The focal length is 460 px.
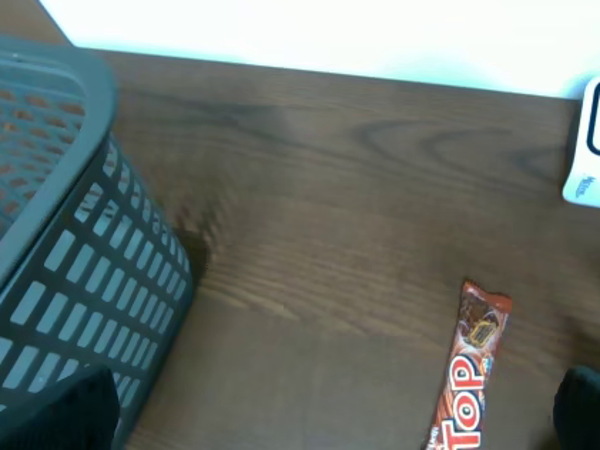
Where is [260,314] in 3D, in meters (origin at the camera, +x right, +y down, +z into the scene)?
(-0.043, 0.098, 0.511)

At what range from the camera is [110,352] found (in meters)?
0.387

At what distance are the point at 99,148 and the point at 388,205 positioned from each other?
0.340m

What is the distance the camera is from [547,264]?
0.472m

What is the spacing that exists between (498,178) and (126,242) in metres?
0.407

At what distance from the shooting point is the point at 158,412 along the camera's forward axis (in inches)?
19.08

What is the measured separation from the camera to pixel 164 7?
660 millimetres

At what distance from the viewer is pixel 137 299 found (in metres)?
0.409

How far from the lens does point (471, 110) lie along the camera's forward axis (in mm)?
582

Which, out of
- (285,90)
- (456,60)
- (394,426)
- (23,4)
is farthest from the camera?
(23,4)

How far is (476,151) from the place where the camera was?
55.2cm

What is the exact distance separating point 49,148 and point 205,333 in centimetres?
24.1

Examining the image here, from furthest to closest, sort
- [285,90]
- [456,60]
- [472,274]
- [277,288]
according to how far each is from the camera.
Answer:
[285,90] > [456,60] > [277,288] > [472,274]

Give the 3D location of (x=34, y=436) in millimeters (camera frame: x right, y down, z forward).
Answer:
(-42, 34, 76)

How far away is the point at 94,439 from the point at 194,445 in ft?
1.351

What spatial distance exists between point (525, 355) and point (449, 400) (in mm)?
92

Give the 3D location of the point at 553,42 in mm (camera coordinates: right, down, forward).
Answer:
(290, -209, 507)

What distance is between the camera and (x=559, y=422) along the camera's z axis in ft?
0.301

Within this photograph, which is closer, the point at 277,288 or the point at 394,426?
the point at 394,426

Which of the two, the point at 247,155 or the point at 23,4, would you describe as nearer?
the point at 247,155

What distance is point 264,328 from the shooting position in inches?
19.79

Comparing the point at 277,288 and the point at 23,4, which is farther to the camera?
the point at 23,4

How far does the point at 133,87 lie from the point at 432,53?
44.3 centimetres
